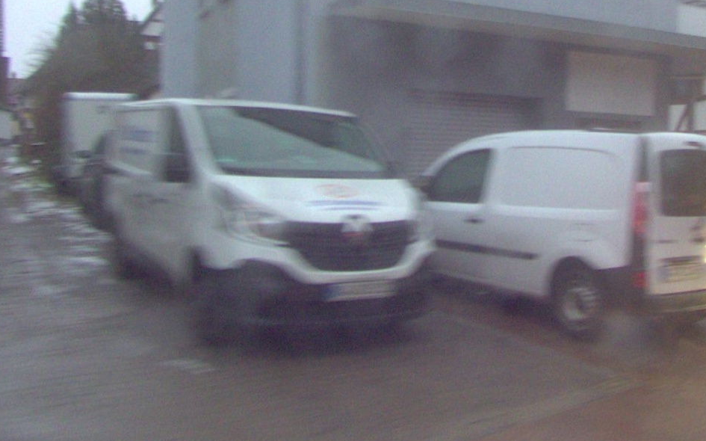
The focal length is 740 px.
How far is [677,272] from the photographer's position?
5896 millimetres

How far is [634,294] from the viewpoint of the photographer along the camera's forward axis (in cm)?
591

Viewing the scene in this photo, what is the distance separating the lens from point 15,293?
24.9ft

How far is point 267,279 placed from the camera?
533cm

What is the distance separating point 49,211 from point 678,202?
12629 millimetres

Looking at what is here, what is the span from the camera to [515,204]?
690cm

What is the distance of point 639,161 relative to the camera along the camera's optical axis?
587 centimetres

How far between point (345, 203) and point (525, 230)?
6.61 feet

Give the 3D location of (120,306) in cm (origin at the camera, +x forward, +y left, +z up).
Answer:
(714, 215, -77)

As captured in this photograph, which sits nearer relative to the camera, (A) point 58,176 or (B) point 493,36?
(B) point 493,36

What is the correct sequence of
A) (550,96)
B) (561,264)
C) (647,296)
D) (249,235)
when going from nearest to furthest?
1. (249,235)
2. (647,296)
3. (561,264)
4. (550,96)

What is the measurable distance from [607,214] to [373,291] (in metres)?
2.10

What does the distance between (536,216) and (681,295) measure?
4.61 feet

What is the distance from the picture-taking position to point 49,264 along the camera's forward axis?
30.3ft

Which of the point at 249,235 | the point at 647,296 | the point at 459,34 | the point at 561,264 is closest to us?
the point at 249,235

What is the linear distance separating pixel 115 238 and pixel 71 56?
58.3 feet

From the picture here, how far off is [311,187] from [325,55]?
4.11 metres

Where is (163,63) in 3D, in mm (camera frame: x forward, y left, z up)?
(19290, 4806, 3873)

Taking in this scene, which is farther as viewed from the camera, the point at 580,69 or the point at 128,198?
the point at 580,69

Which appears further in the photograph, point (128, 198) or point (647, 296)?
point (128, 198)

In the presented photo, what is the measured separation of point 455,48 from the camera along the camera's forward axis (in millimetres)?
10300

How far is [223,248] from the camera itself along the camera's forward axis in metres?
5.51

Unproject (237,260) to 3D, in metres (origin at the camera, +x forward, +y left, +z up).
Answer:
(5.37, 0.81, -0.27)
